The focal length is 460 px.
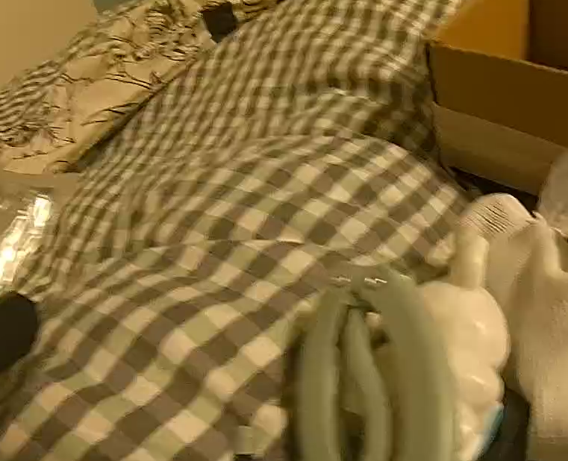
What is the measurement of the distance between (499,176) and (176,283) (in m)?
0.19

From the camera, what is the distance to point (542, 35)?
0.32 meters

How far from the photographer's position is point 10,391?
0.441ft

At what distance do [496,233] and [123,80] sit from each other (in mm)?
427

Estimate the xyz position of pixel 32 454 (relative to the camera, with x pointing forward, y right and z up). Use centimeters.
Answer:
(11.0, -7.9, -5.8)

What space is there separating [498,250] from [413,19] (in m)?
0.30

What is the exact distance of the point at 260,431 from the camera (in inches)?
4.82

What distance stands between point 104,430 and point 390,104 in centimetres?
27.1

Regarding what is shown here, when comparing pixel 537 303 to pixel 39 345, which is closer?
pixel 537 303

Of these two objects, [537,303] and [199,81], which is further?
[199,81]

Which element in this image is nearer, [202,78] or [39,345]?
[39,345]

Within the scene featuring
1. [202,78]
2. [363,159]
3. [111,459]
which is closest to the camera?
[111,459]

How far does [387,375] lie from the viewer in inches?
4.36

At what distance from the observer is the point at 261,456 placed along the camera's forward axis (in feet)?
0.38

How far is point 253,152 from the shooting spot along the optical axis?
250 mm

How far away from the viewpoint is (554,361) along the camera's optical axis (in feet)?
0.36

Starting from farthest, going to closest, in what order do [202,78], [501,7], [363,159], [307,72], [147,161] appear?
[202,78], [147,161], [307,72], [501,7], [363,159]

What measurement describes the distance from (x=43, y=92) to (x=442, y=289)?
530mm

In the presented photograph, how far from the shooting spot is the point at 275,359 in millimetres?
143

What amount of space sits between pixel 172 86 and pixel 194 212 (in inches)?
11.72

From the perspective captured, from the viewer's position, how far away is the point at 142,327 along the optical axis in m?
0.15

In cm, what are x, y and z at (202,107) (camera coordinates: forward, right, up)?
(42.5, -8.0, 11.9)

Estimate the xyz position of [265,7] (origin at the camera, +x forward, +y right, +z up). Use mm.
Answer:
(524, -36, 277)
